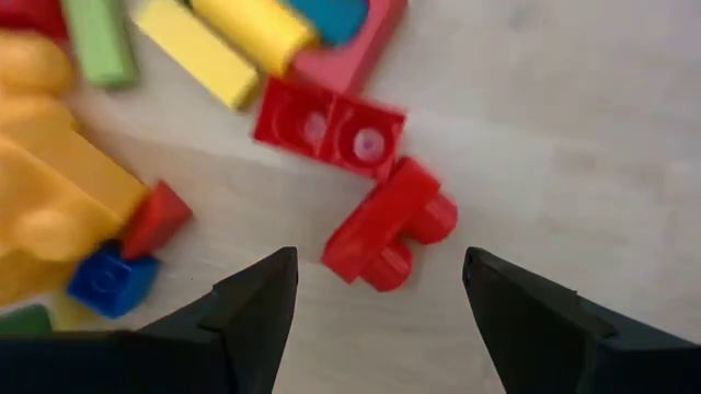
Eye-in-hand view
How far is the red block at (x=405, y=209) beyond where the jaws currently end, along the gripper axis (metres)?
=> 0.057
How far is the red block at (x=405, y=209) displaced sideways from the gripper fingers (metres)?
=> 0.015 to the right
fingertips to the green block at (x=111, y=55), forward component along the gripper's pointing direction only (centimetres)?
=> 11.3
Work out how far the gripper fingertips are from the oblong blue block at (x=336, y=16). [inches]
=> 4.7
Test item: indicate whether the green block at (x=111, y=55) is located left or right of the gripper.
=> left
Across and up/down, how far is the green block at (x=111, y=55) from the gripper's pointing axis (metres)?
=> 0.144 to the left, 0.062 up
